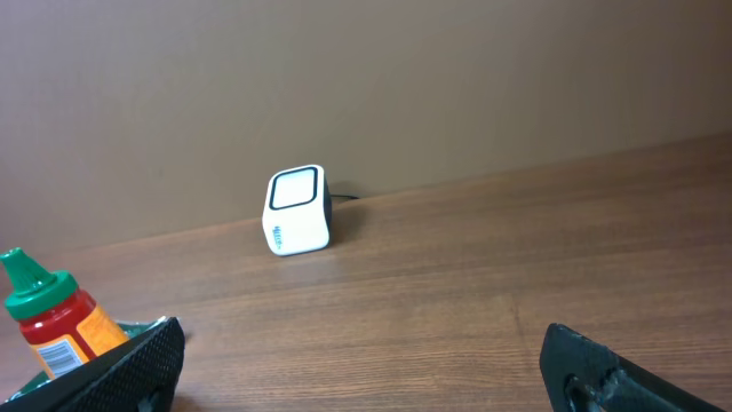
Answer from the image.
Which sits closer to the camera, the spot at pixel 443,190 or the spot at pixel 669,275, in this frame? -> the spot at pixel 669,275
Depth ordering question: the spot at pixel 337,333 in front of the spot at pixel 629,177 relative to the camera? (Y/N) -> Y.
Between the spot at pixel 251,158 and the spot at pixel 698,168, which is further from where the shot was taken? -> I think the spot at pixel 251,158.
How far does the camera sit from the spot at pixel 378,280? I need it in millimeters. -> 425 millimeters.
